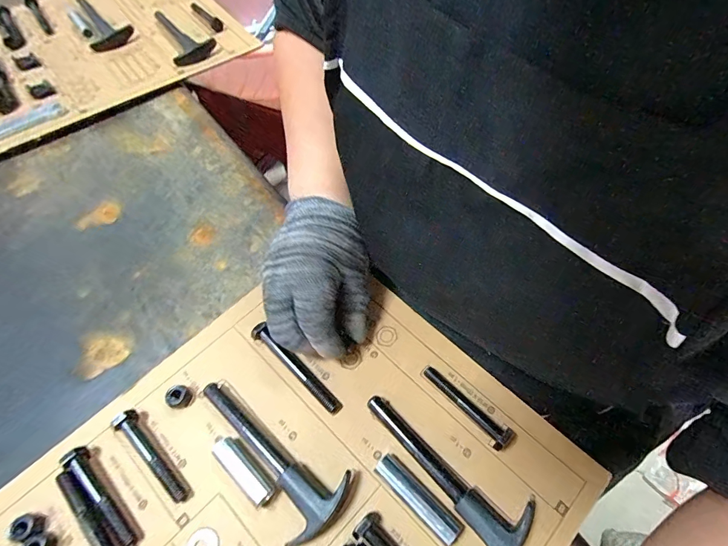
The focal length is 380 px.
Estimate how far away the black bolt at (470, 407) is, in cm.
27.6
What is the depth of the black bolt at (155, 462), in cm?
26.3
